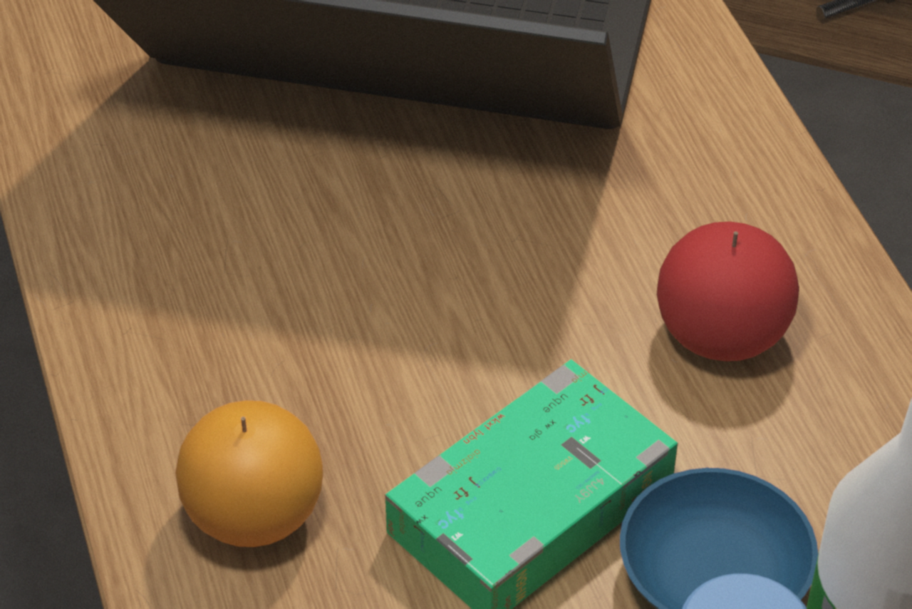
Given 2 m, is the bowl at pixel (714, 535) nearer the camera than that? Answer yes or no. -> yes
Given 4 m, is the spot at (462, 3) nearer the camera than that? Answer yes or no. -> yes
Given 2 m, is the spot at (496, 331) nearer the camera than that? Answer yes or no. -> yes
